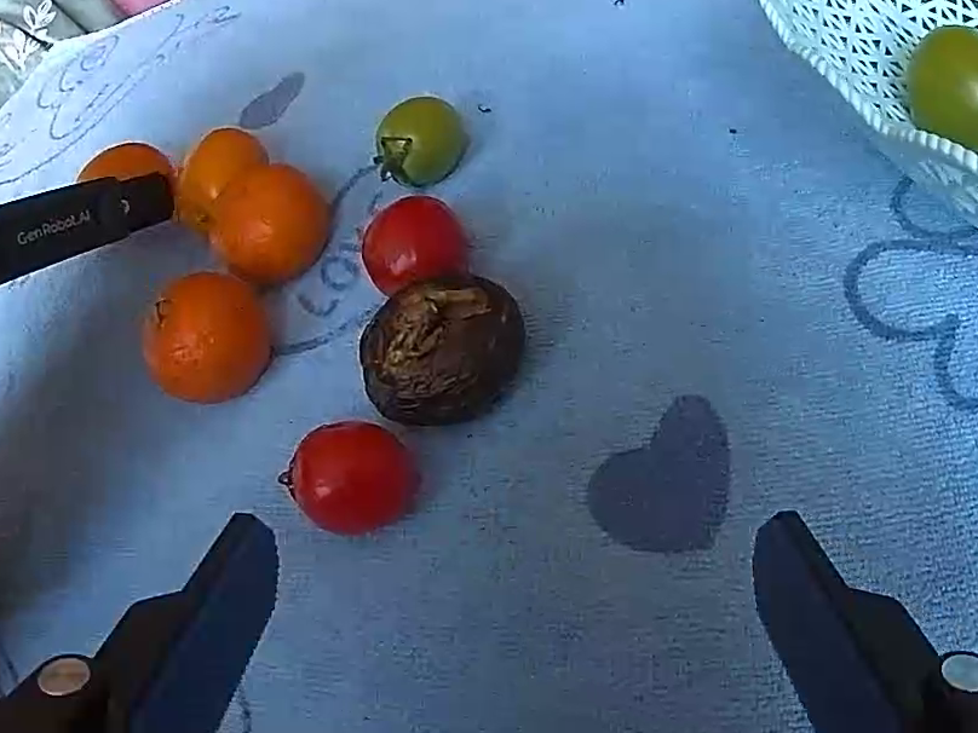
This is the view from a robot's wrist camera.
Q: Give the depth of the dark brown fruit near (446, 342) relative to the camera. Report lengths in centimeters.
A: 16.9
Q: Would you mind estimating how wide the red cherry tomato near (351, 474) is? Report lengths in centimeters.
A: 2.7
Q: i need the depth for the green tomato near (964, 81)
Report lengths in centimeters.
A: 15.5
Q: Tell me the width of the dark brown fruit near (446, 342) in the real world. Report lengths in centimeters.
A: 3.9
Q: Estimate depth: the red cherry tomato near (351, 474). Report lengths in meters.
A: 0.156
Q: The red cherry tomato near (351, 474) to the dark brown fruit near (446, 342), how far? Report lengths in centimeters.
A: 3.7
